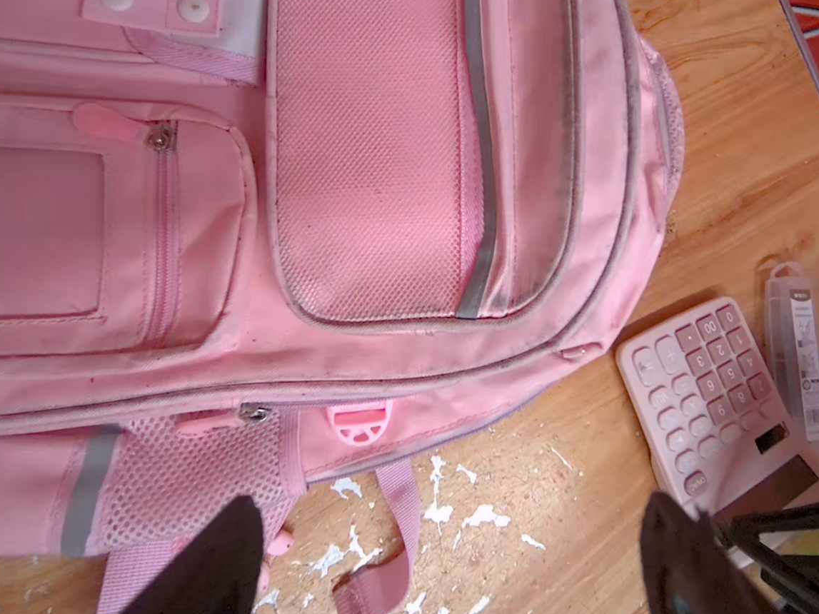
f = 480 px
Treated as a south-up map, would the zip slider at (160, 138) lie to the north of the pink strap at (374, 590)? No
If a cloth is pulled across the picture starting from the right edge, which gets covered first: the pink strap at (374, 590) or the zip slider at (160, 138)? The pink strap
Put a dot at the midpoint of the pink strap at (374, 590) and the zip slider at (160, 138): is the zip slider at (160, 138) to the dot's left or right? Left
